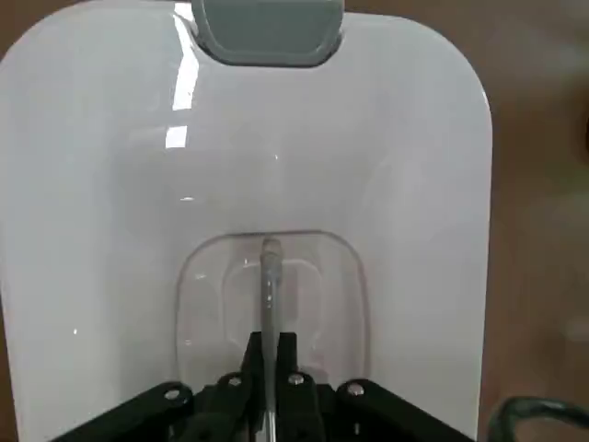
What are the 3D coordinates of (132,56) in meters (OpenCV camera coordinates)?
(-0.067, -0.068, 0.144)

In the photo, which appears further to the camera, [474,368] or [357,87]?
[474,368]

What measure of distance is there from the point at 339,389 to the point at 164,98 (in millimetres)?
130

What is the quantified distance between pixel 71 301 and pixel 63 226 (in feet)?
0.11

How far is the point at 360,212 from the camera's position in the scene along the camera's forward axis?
17.0 cm

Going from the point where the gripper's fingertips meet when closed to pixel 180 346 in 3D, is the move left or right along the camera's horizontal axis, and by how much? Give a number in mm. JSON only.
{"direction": "left", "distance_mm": 44}

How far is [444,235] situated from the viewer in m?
0.18

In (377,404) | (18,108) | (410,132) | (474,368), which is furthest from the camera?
(474,368)

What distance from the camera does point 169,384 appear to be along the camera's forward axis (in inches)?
4.22

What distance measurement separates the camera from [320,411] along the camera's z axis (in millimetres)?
92

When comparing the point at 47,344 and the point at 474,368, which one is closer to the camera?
the point at 47,344

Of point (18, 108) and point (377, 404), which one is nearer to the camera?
point (377, 404)

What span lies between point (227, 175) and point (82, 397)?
0.12 metres

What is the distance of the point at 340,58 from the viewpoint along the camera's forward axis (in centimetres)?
15.7

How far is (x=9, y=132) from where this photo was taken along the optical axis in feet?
0.46

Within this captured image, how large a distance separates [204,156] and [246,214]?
0.03 meters

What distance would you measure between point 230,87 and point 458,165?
0.12m

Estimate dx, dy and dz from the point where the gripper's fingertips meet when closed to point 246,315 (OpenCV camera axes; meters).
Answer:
(-0.015, -0.011, 0.011)

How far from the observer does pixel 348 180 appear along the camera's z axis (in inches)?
6.57

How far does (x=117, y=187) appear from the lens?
0.493ft

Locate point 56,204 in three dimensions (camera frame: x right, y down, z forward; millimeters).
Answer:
(-98, -7, 145)

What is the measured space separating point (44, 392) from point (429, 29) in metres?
0.24

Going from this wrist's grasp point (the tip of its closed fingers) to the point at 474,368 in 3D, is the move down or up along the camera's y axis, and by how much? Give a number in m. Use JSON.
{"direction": "down", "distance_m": 0.026}

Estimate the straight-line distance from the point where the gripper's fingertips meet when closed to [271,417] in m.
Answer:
0.04

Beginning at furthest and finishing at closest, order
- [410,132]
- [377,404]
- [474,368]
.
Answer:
1. [474,368]
2. [410,132]
3. [377,404]

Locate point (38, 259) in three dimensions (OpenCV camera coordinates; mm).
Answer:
(-106, 15, 146)

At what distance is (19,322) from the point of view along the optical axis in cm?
14.7
